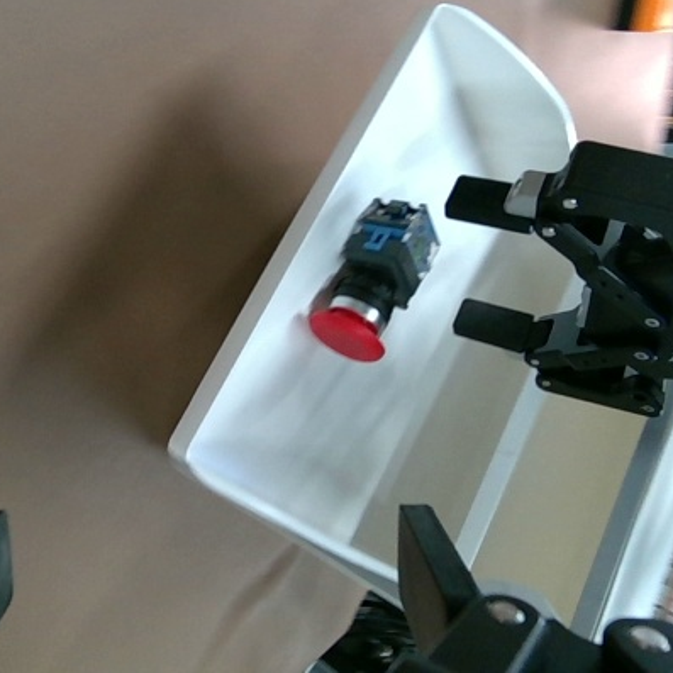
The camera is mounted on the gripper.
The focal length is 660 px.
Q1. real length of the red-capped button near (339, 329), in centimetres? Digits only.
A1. 3.7

